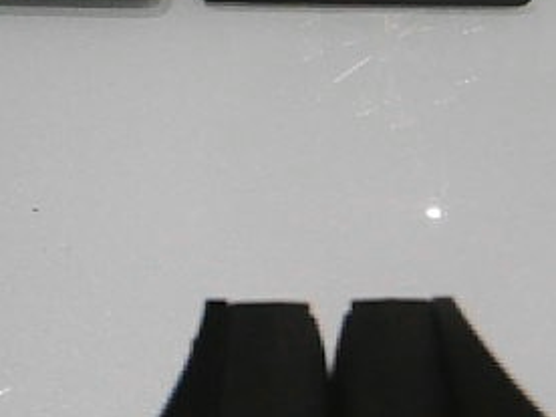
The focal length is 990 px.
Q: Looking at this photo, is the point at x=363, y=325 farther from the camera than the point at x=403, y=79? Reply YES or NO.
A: NO
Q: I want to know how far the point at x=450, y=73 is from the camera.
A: 53.2 cm
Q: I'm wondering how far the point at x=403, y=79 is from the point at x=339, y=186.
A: 11.0 cm
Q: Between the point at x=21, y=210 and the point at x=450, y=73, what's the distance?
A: 23.7 cm
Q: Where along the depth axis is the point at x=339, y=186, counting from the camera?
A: 44.7 cm
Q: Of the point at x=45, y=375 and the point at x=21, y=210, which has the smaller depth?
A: the point at x=45, y=375
